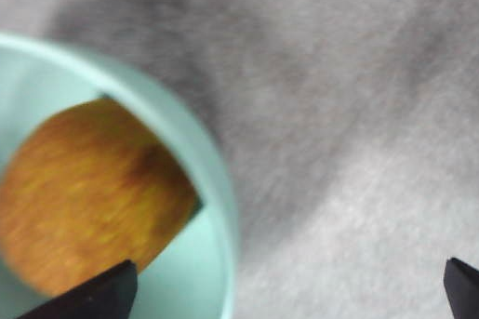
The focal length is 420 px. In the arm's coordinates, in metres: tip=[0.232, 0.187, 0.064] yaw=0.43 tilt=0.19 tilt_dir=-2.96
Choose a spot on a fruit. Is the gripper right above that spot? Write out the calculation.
Fruit: at (88, 195)
Going straight down, the gripper lands at: (311, 214)
Offset right in the image ≈ -0.059 m
Offset up in the image ≈ 0.020 m
Image right, in the arm's axes = (cos(yaw), sin(yaw)) = (cos(0.43), sin(0.43)) = (0.909, 0.417)
Image up, in the arm's axes = (-sin(yaw), cos(yaw)) = (-0.417, 0.909)
Move = offset right × image right + offset up × image up = -0.059 × (0.909, 0.417) + 0.020 × (-0.417, 0.909) = (-0.062, -0.006) m
New position = tip + move = (0.232, 0.187) + (-0.062, -0.006) = (0.170, 0.181) m
Length of the move = √((-0.062)² + (-0.006)²) = 0.062 m
Lined up (within 0.02 m)? 0.062 ≥ 0.02, so no
